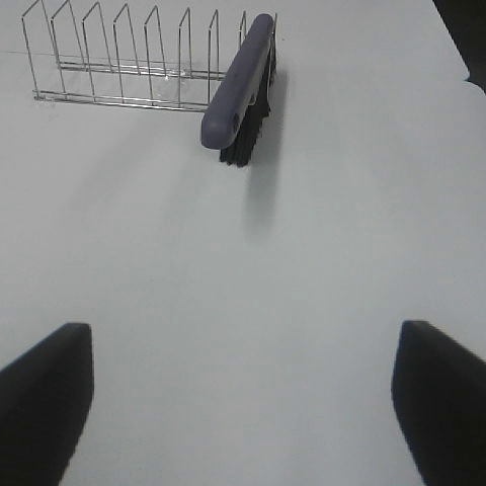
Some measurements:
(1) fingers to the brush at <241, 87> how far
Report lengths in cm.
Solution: Approx. 35.8 centimetres
